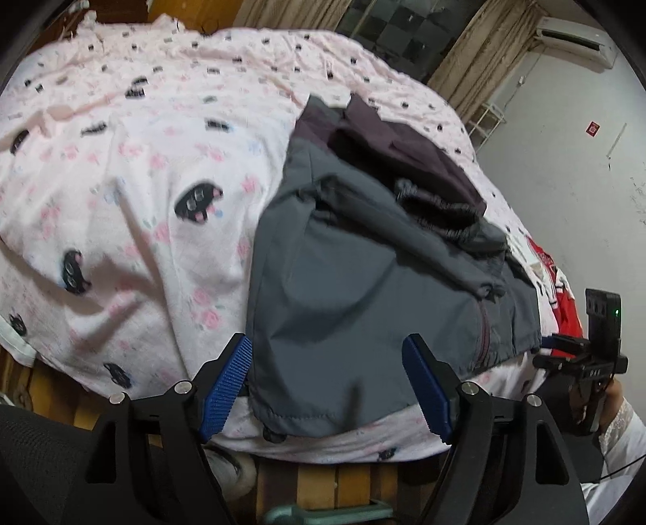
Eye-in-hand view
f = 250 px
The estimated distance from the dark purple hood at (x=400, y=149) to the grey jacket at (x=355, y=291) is 14.5 cm.
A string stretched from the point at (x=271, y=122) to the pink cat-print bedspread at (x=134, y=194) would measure 17.7 cm.
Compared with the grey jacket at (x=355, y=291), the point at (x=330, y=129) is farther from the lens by 9.0 cm.
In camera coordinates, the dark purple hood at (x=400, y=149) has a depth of 20.1 cm.
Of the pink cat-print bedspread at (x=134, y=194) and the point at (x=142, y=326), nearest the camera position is the pink cat-print bedspread at (x=134, y=194).
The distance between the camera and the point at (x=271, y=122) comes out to 23.0 cm.
